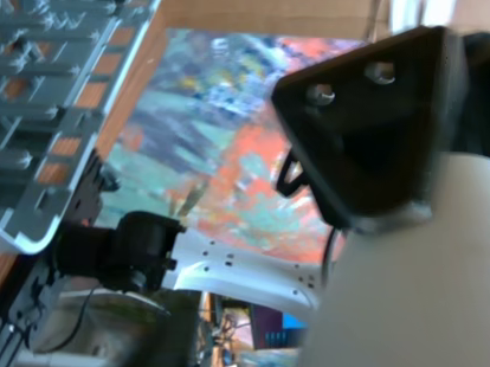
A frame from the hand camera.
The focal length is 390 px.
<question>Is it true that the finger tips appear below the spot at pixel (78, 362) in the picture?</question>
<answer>No.</answer>
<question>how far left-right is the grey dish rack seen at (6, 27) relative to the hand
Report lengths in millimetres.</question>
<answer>215 mm to the left.</answer>
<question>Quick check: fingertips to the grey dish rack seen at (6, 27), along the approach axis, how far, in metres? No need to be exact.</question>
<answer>0.27 m.</answer>
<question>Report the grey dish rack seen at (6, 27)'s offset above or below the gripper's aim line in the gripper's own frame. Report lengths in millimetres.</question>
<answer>44 mm up.</answer>
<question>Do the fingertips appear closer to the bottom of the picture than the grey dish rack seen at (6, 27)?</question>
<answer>Yes.</answer>
